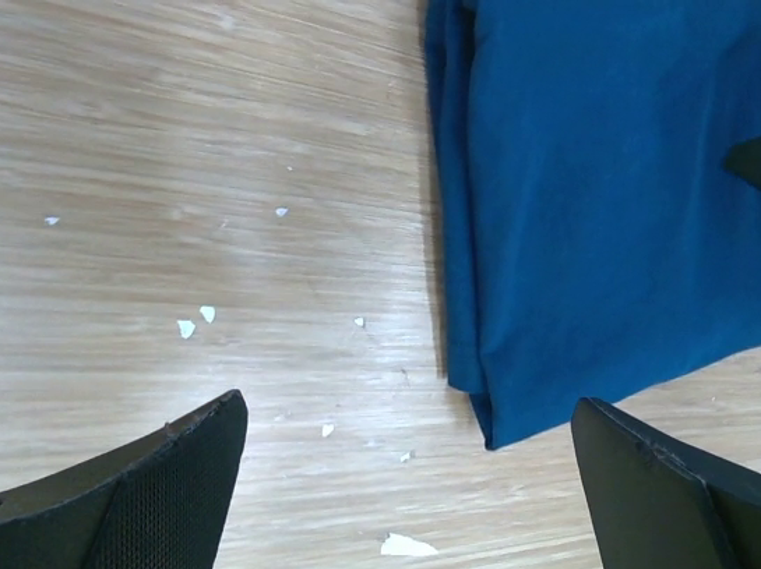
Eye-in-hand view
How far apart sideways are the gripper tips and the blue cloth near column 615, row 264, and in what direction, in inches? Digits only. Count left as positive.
-4.0
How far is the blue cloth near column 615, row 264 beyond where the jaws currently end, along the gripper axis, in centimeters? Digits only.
12.7
